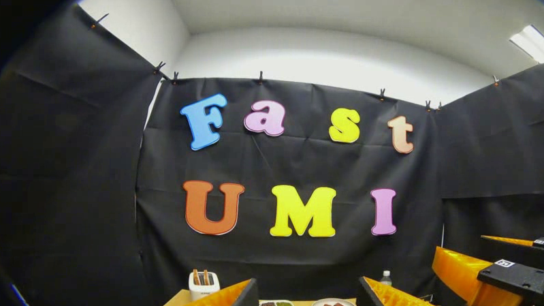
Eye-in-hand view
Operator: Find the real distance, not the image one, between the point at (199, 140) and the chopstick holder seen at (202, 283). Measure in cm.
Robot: 85.3
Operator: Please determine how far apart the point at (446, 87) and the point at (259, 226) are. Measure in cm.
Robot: 219.2
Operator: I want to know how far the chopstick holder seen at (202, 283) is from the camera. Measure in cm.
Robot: 70.8
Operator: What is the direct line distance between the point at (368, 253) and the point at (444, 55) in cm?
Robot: 263.9
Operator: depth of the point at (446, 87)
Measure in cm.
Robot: 155.5
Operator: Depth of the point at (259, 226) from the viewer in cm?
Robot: 108.1
